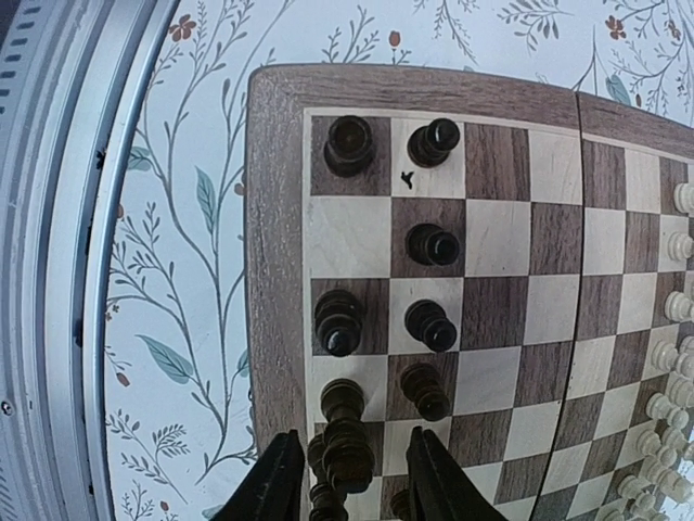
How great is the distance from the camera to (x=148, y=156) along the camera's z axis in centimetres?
15.2

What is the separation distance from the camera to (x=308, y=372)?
141mm

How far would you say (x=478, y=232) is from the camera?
139 mm

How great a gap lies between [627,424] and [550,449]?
5.7cm

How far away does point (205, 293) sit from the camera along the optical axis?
0.16 meters

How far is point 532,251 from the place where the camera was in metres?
0.14

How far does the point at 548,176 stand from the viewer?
0.14 m

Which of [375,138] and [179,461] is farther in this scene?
[179,461]

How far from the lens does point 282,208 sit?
0.441ft

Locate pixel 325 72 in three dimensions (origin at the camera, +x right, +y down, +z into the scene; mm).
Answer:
(-9, -71, 130)

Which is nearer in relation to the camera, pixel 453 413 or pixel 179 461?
pixel 453 413

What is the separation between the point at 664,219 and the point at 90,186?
0.29 meters

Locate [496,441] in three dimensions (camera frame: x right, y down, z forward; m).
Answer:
(0.069, 0.085, 0.149)

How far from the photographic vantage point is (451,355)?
143mm

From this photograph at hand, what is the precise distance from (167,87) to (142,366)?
13.7 centimetres

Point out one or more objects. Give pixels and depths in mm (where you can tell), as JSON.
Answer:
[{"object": "board", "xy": [275, 216], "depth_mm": 134}, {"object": "pale chessmen", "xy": [675, 304]}]
